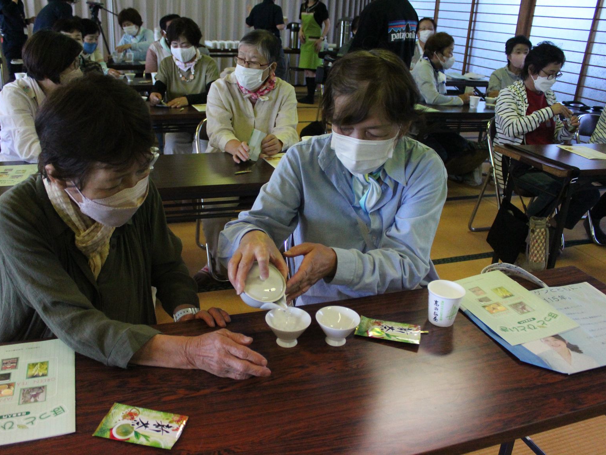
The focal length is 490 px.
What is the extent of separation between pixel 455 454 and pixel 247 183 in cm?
149

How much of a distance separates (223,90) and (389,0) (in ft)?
4.73

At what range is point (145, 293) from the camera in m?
1.32

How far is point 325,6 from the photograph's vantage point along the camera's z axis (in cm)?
780

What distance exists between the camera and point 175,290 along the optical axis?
4.35ft

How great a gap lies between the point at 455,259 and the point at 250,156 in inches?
62.8

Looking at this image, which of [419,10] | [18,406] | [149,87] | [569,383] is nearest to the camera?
[18,406]

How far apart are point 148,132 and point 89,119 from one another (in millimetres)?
122

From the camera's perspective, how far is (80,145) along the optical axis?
919 millimetres

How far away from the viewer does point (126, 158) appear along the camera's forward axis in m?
0.97

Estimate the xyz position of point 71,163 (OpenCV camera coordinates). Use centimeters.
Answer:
(-45, -13, 94)

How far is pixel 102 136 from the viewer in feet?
3.03

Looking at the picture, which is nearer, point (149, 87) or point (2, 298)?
point (2, 298)

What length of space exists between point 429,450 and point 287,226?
0.78 metres

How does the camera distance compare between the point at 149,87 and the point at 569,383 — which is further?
the point at 149,87

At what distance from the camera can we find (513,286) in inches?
50.9

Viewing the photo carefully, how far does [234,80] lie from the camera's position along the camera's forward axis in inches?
108

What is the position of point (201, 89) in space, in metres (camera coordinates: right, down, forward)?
(-0.84, -1.13, 3.96)

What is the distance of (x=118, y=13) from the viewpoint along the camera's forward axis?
26.1 feet

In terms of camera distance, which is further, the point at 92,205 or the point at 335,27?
the point at 335,27

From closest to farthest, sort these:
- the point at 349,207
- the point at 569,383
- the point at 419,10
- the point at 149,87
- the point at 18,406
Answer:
the point at 18,406
the point at 569,383
the point at 349,207
the point at 149,87
the point at 419,10

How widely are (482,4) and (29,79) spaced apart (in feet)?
23.3

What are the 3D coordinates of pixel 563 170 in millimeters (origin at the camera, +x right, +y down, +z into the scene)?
(1346, -295, 2555)
